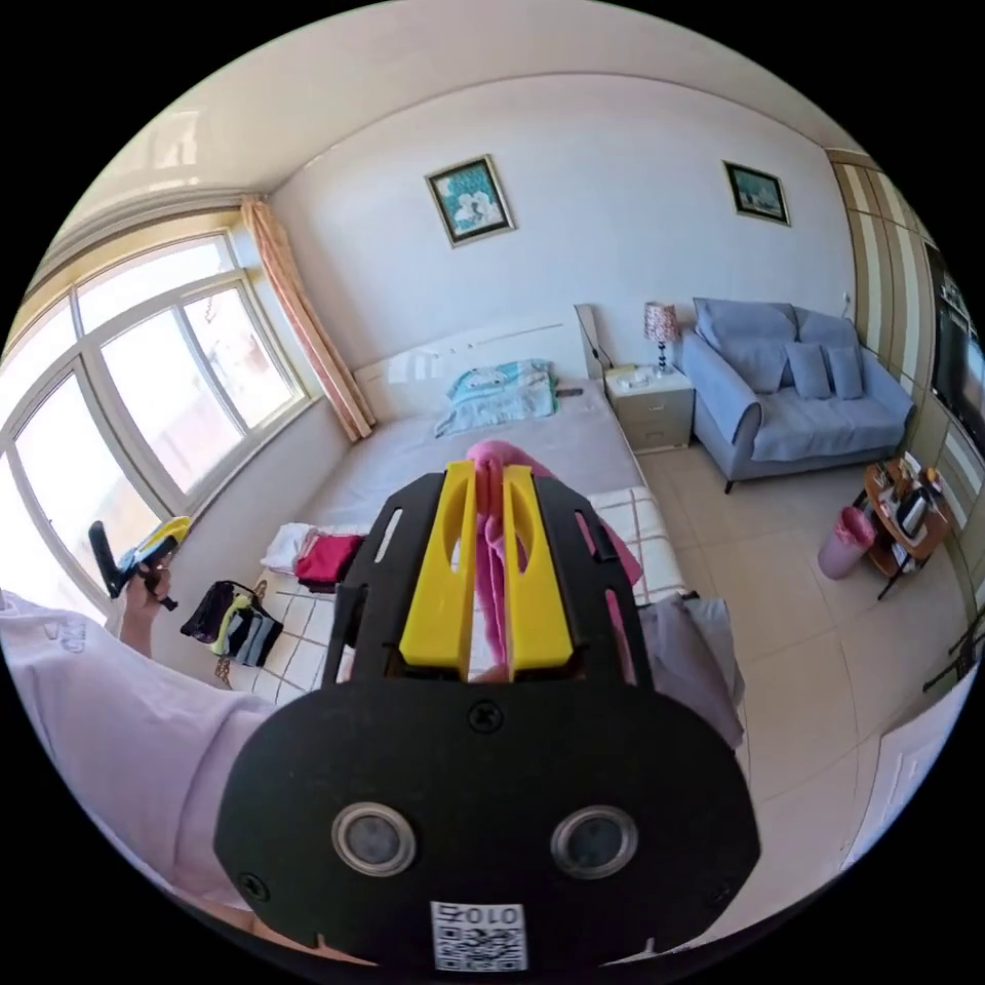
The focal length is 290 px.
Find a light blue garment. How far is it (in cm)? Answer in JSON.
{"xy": [511, 391], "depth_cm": 182.0}
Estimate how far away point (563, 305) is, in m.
1.812
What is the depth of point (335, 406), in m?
2.158
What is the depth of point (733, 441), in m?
1.333
